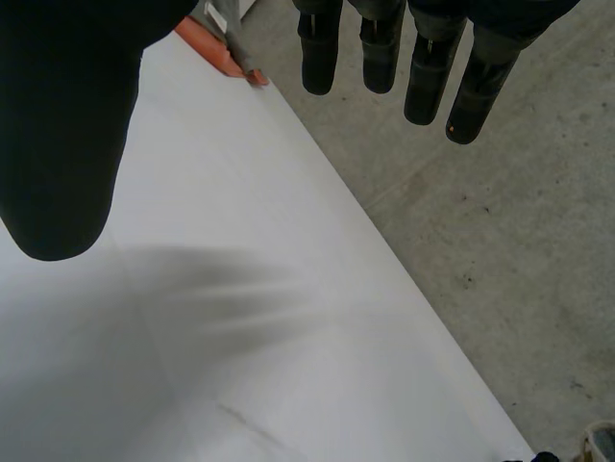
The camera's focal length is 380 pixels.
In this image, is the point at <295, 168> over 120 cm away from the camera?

No.

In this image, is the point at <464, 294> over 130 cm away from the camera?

No.

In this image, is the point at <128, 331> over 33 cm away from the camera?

No.

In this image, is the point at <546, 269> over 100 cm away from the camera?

No.

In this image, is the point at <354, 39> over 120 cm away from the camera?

No.

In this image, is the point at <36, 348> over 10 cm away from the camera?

Yes.

